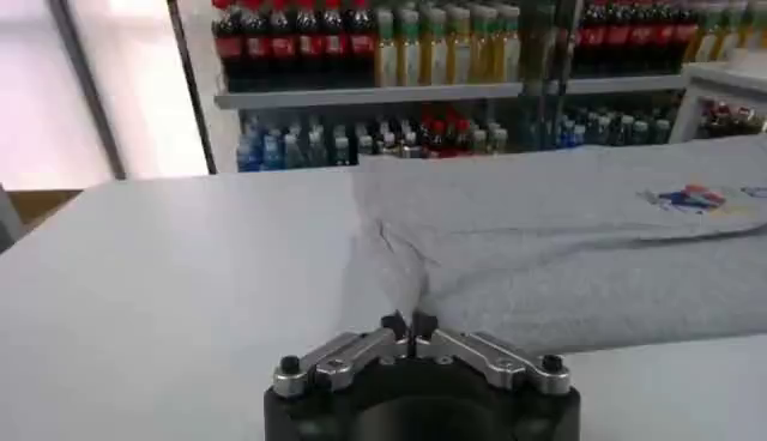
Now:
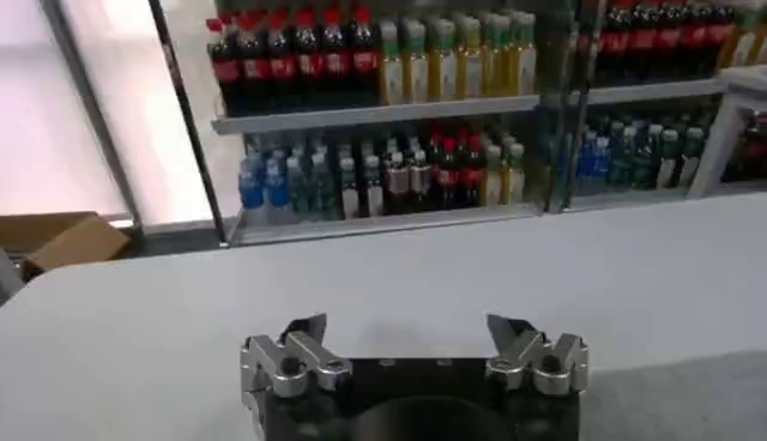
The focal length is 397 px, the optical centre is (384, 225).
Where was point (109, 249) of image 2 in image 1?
hidden
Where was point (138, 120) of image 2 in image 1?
[133, 99]
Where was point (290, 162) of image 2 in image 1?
[288, 139]
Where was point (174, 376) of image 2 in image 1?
[230, 248]
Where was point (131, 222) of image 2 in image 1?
hidden
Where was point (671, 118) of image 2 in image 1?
[642, 111]
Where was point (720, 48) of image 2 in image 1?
[685, 47]
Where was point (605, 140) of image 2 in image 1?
[582, 128]
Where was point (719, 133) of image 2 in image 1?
[682, 122]
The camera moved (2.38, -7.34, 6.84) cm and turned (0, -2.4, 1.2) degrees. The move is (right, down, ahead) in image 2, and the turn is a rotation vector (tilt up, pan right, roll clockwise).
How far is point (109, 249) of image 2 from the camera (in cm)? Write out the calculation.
Same point in image 1: hidden, so can't triangulate
Estimated depth: about 162.9 cm
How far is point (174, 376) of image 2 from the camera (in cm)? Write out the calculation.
Same point in image 1: (230, 248)
Lens distortion: small
Without the rotation = (230, 248) rotated by (0, 2.4, -1.2) degrees = (249, 251)
Parallax in y = 251 - 376 = -125 px
Pixels from centre = 251 - 225 = 26 px
Depth = (focal length * move down - pixels from centre * move ahead) / parallax = (397 * (-7.34) - 26 * 6.84) / (-125) = (-2913.98 - 177.84) / (-125) = -3091.82 / (-125) = 24.7 cm
